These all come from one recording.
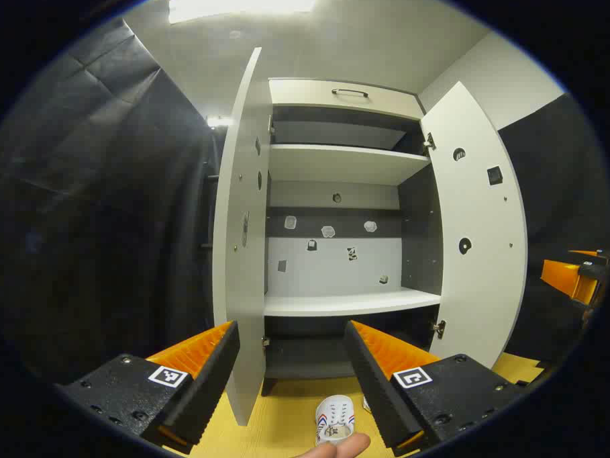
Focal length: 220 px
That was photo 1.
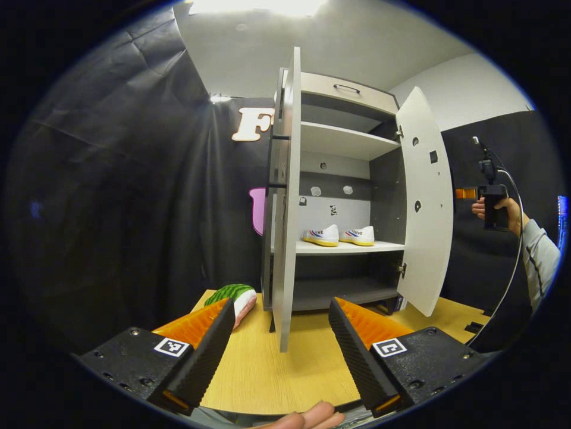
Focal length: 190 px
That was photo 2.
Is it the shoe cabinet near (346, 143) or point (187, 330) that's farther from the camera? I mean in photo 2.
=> the shoe cabinet near (346, 143)
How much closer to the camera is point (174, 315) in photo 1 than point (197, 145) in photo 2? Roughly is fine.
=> 24 centimetres
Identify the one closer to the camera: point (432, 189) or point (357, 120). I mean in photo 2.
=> point (432, 189)
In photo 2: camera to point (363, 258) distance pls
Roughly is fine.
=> 83 centimetres
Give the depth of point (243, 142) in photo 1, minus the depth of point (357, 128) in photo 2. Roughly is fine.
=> -56 centimetres
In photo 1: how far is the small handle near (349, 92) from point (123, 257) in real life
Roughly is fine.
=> 94 centimetres
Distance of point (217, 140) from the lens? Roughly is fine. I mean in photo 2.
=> 102 centimetres
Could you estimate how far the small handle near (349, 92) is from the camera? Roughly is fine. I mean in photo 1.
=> 55 centimetres
